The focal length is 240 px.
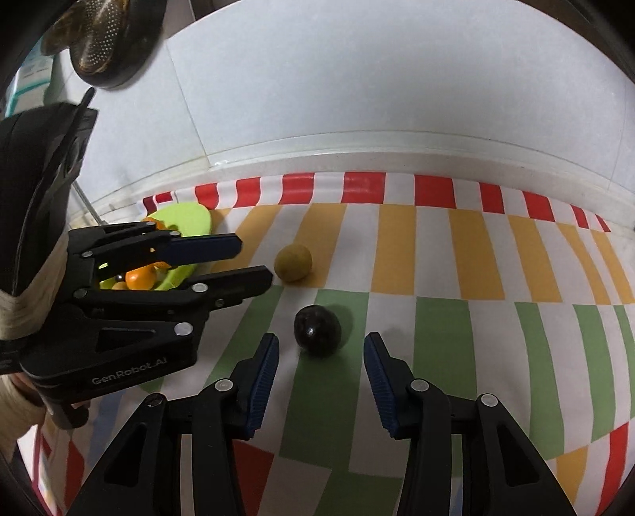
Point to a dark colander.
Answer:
[111, 40]

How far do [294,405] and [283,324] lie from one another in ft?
0.181

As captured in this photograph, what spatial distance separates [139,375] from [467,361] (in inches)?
6.33

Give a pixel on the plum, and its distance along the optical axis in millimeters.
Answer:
[316, 328], 129 millimeters

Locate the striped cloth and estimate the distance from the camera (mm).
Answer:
[437, 337], 134 mm

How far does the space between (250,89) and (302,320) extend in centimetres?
24.2

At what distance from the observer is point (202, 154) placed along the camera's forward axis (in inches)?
10.81

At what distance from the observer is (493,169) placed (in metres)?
0.196

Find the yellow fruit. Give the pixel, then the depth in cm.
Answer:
[294, 263], 17.0 cm

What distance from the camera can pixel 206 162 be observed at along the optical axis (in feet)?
0.923

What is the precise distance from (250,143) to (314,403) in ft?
0.903

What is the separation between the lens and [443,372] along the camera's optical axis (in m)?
0.119

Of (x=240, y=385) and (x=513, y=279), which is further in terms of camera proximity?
(x=513, y=279)

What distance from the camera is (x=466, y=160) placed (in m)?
0.201

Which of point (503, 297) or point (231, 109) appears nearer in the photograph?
point (503, 297)

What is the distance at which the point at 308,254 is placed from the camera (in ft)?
0.576

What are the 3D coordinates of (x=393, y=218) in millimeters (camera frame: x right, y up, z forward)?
(66, 50, 213)

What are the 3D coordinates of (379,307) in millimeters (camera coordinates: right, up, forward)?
(38, -22, 156)

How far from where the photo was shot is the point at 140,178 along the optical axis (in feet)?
1.039

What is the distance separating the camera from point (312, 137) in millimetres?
237

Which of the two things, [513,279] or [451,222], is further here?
[451,222]
